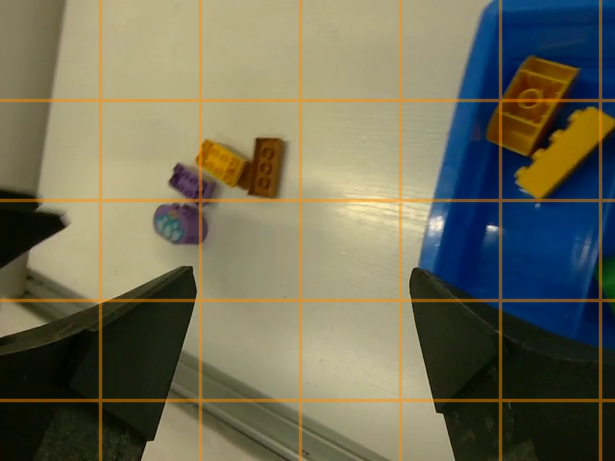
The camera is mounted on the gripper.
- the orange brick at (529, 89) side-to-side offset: right: 15 cm
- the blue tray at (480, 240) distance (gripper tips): 20 cm
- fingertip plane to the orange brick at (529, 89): 15 cm
